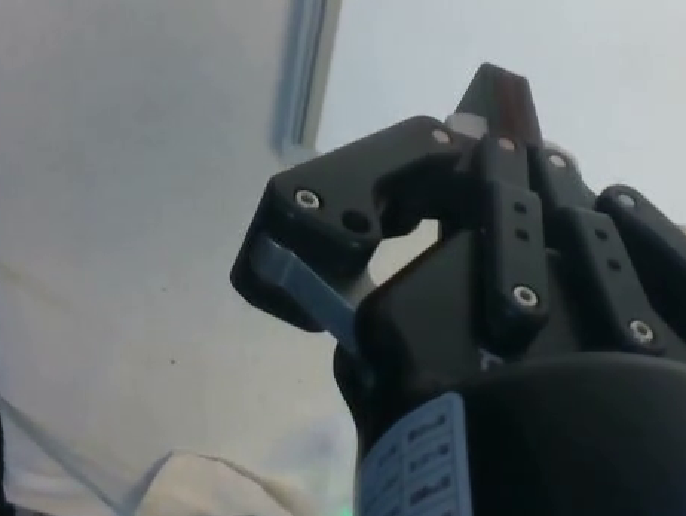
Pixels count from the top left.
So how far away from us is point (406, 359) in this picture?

roughly 131 mm

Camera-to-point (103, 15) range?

roughly 432 mm

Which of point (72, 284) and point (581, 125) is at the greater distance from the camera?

point (72, 284)

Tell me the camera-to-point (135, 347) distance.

roughly 609 mm

